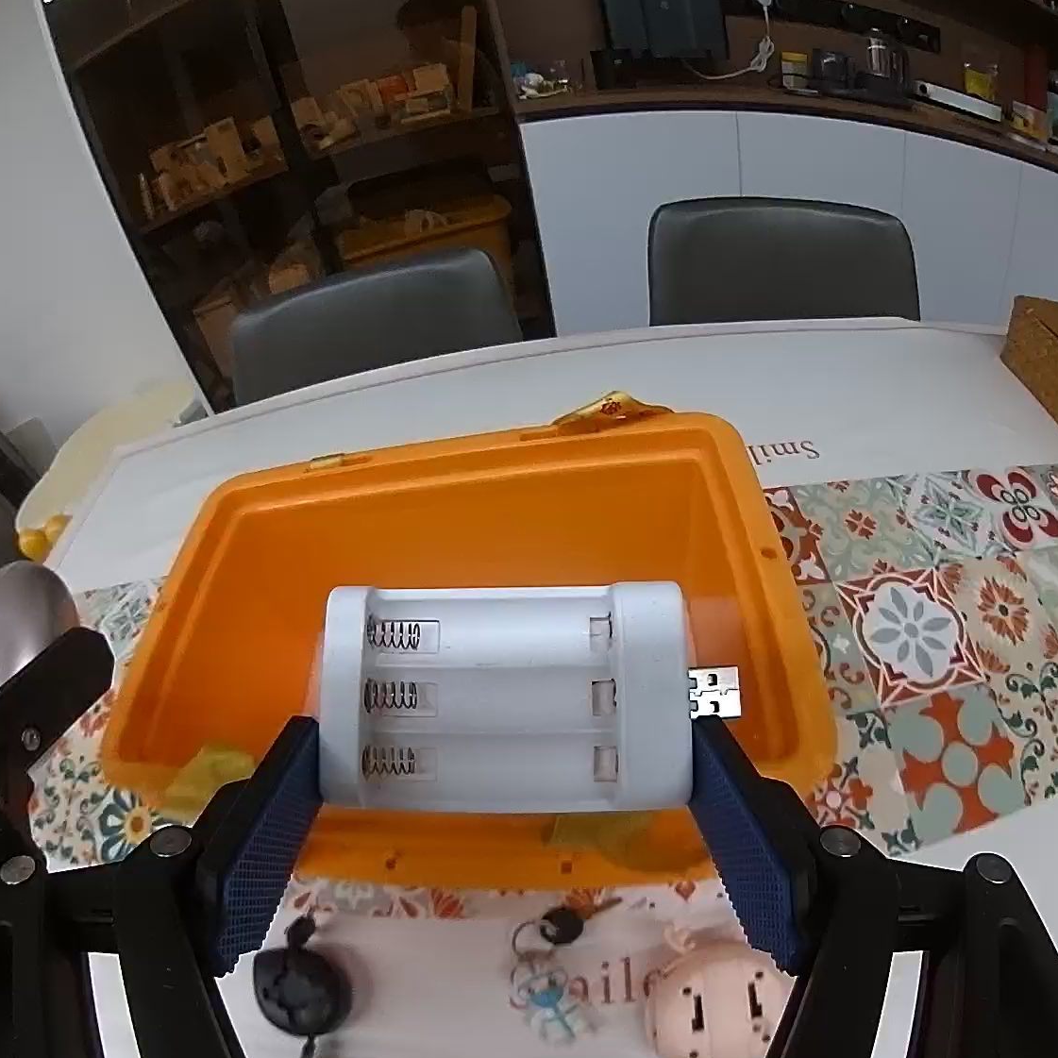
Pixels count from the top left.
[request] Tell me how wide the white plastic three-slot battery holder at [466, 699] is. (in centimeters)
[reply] 4.6
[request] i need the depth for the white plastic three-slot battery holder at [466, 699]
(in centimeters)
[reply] 11.6
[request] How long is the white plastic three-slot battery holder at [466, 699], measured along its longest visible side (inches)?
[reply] 2.9
